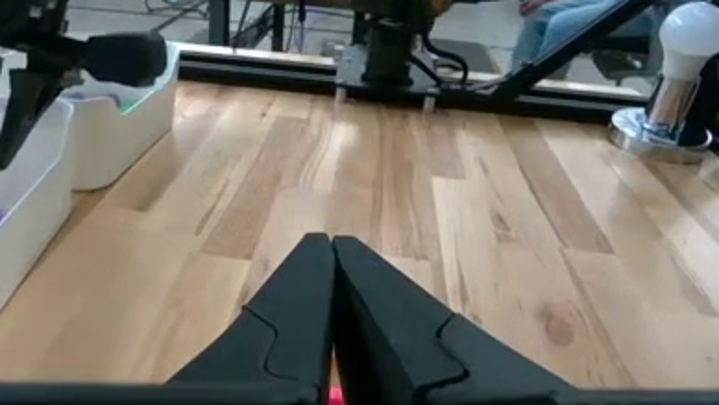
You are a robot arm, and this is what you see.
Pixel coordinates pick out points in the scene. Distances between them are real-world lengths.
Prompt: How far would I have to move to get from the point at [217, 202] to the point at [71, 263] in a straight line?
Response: About 5.0 inches

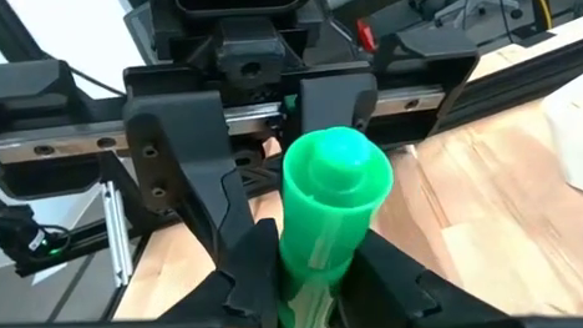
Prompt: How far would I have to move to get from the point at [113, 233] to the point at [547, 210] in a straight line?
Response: About 20.3 inches

